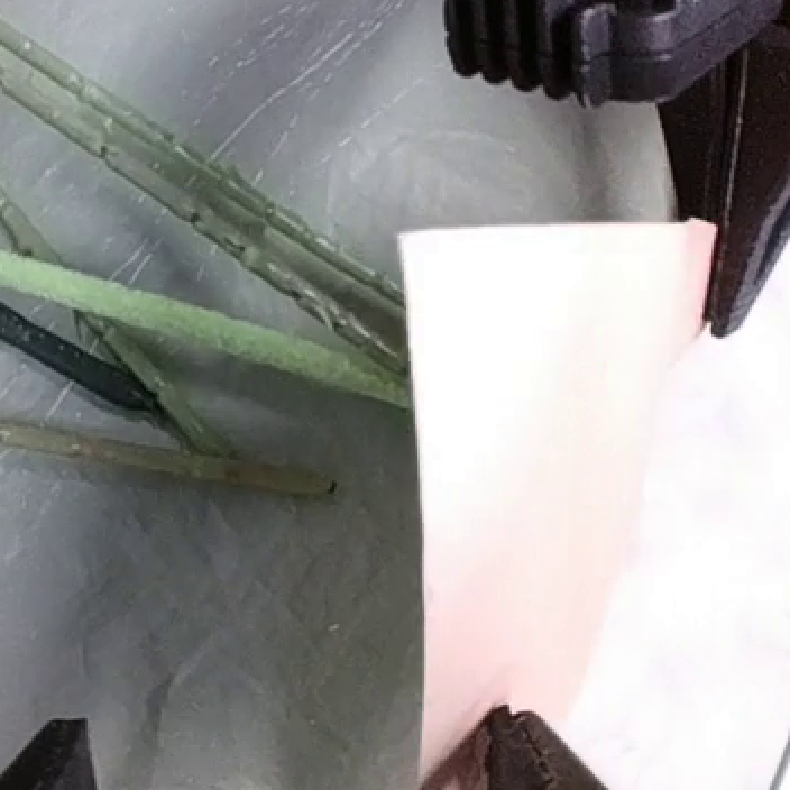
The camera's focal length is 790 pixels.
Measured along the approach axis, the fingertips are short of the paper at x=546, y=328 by 2.5 centimetres.
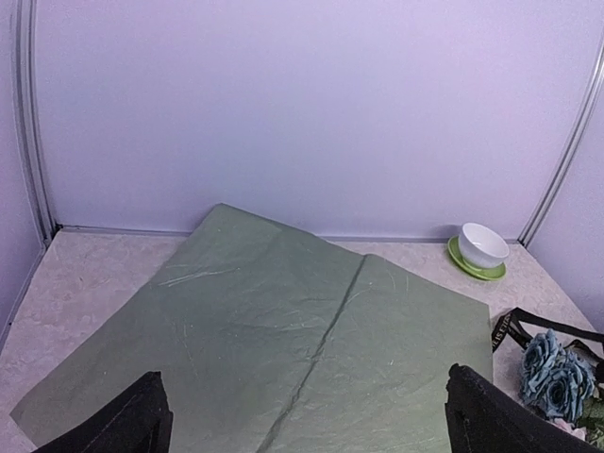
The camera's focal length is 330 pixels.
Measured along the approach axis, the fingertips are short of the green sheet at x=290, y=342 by 25.0 centimetres.
